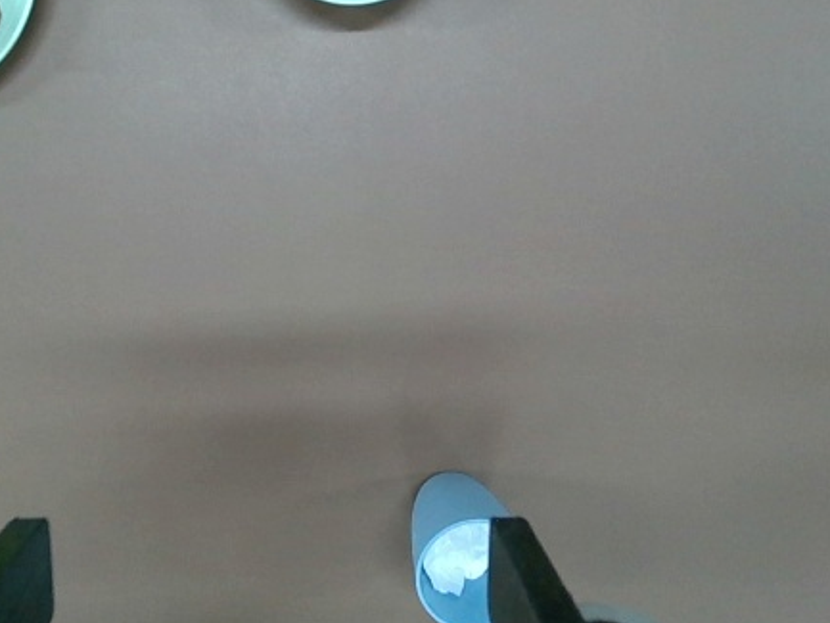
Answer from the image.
Horizontally, the blue cup at x=451, y=503 is offset from the gripper to the right.
Only counting the approach direction, the blue cup at x=451, y=503 is forward of the fingertip plane by 13.3 inches.
